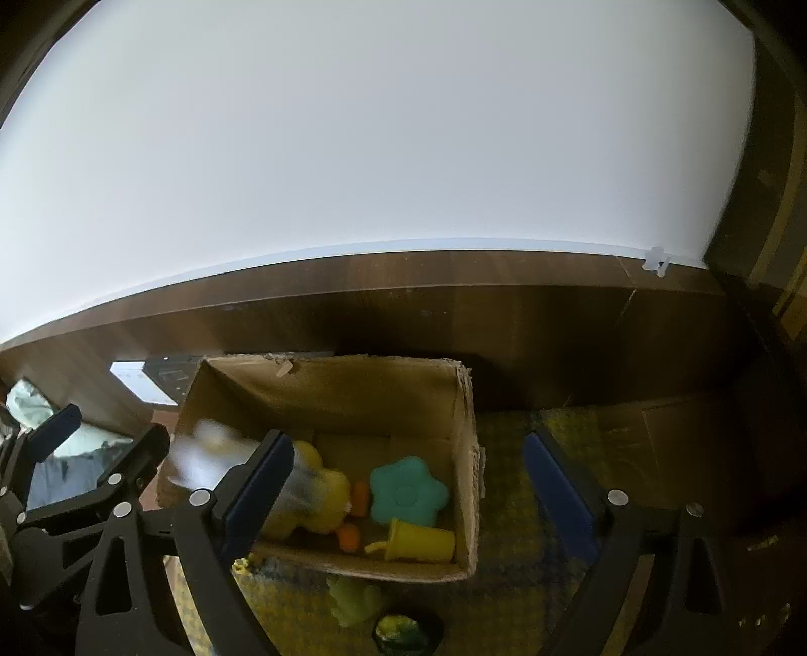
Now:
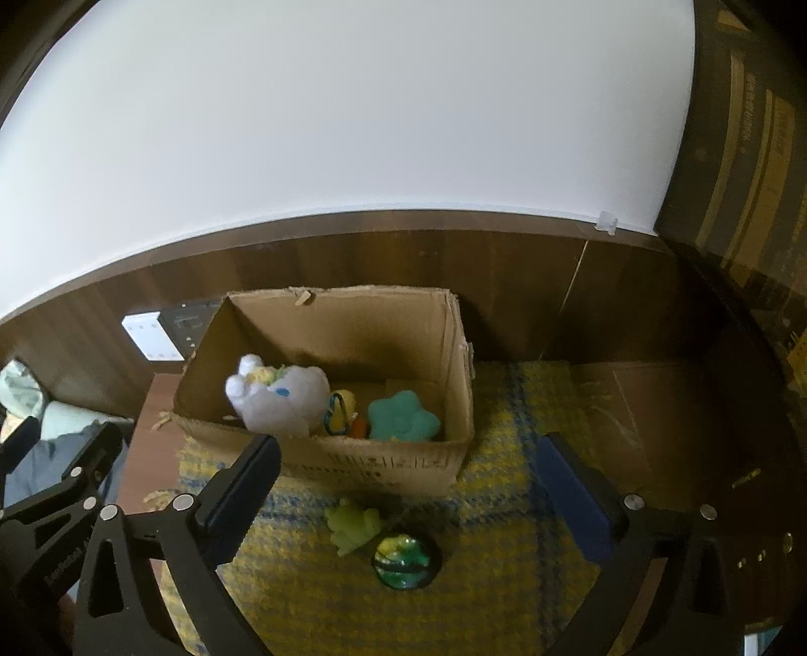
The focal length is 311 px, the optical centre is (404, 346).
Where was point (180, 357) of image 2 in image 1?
[173, 402]
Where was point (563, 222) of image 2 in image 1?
[604, 260]
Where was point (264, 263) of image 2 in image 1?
[237, 325]
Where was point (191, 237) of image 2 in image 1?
[162, 285]
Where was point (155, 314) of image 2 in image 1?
[140, 364]
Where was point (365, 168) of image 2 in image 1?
[350, 199]
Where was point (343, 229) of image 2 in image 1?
[324, 286]
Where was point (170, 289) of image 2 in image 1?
[148, 343]
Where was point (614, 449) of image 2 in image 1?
hidden
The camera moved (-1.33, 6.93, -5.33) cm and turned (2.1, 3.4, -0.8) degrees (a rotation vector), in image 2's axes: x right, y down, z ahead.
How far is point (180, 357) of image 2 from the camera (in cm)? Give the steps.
Same point in image 1: (173, 402)
Lens distortion: too large to triangulate
Estimated depth ~ 36.3 cm
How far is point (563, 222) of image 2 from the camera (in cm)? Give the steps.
Same point in image 1: (604, 260)
Lens distortion: too large to triangulate
Estimated depth ~ 27.8 cm
